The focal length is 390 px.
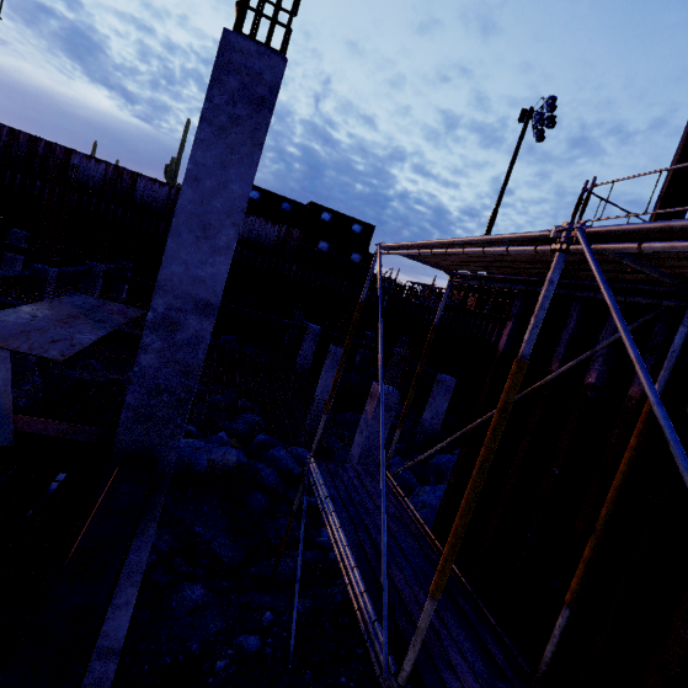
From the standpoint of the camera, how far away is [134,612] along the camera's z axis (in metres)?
6.14

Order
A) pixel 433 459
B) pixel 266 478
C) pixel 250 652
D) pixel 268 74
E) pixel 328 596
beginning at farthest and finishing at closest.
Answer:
pixel 433 459 > pixel 266 478 > pixel 328 596 > pixel 250 652 > pixel 268 74

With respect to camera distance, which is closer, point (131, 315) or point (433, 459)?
point (131, 315)

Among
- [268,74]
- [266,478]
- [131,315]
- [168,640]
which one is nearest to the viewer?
[268,74]

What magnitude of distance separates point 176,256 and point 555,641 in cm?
510

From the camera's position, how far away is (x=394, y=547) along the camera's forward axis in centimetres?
530

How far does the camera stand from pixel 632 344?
218 cm

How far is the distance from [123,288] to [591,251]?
77.3 ft

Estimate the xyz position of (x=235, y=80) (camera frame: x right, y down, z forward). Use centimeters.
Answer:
(-100, -243, 358)

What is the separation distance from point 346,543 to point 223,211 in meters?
4.12

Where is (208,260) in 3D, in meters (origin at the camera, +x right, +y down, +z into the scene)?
(-1.33, -0.82, 3.84)

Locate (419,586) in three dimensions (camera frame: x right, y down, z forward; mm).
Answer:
(879, 2842, 4685)

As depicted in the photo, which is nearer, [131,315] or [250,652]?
[250,652]

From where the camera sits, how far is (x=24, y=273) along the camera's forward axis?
35.8ft

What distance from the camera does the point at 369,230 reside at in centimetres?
3429

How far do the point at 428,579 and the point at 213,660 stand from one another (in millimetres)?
3150

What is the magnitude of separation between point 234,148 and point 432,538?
5601mm

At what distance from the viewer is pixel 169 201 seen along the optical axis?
90.3 feet

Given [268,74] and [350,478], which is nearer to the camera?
[268,74]

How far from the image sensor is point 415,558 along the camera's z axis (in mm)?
5224

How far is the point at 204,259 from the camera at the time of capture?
3834 mm

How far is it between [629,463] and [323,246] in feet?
95.9

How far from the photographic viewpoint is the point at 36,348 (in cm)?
585
